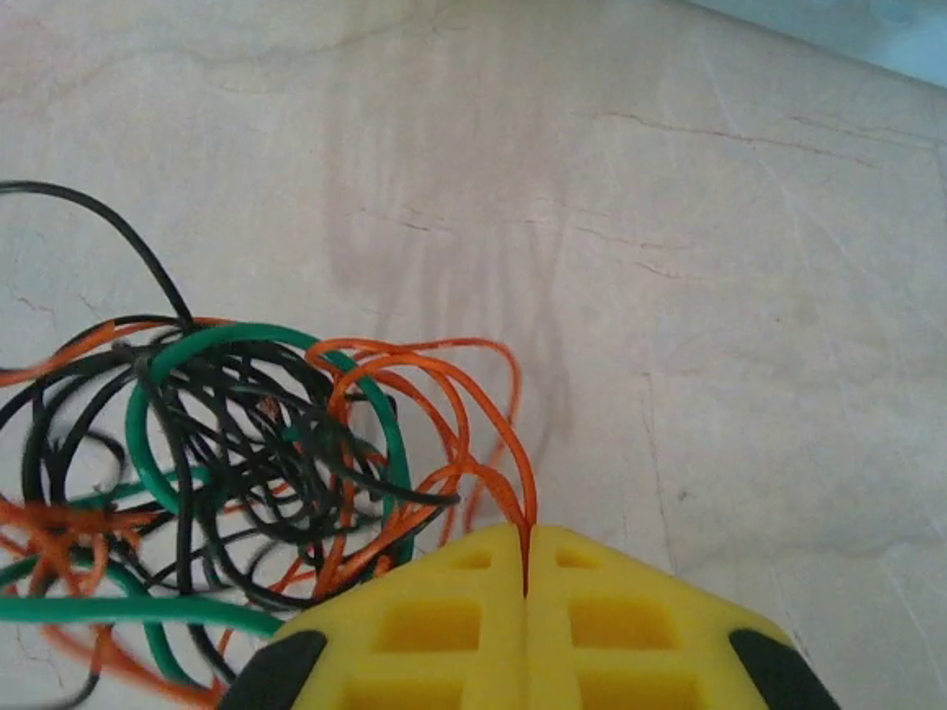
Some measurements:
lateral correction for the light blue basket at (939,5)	Right
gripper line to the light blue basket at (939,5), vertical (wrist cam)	Up by 73 millimeters
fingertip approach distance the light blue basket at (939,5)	54 millimeters
